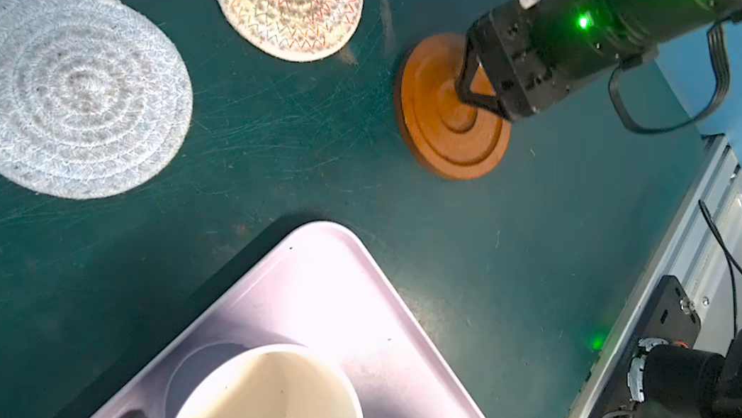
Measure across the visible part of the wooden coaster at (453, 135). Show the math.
Real size ≈ 10.4 cm
Edges: (413, 49), (480, 175)
Size in the image = √((480 − 413)² + (175 − 49)²) = 143 px
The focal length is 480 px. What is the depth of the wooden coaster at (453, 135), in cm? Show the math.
Distance from the camera = focal length × real size / size in the image = 480 × 10.4 / 143 = 34.9 cm
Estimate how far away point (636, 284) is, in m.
0.469
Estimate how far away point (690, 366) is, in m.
0.398
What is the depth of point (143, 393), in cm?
24.7
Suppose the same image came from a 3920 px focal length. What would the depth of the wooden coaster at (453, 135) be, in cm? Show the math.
Distance from the camera = focal length × real size / size in the image = 3920 × 10.4 / 143 = 285.1 cm
